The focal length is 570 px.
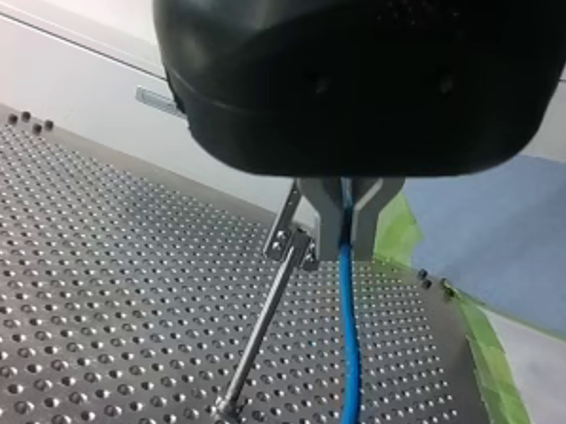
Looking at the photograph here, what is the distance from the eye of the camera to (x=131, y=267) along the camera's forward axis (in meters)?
0.468

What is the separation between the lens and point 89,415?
309mm

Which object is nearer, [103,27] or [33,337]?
[33,337]

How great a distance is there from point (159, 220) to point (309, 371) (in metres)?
0.236

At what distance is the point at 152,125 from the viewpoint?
1.171 m

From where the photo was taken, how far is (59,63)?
115.2cm

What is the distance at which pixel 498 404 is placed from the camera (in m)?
0.485

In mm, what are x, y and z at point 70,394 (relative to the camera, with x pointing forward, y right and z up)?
(317, -116, -100)

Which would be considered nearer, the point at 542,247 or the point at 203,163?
the point at 542,247

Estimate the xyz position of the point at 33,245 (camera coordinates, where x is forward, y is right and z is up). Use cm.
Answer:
(44.9, -19.2, -2.6)

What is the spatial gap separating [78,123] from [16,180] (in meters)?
0.677

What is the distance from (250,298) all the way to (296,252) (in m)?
0.189

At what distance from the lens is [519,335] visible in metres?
0.659

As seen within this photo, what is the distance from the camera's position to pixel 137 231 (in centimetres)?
53.5

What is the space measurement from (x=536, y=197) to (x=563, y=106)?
0.340m

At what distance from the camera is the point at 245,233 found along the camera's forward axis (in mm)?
633

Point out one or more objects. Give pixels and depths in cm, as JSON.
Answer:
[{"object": "post", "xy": [256, 339], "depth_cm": 33.6}]

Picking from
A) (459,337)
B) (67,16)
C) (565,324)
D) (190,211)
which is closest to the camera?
(459,337)
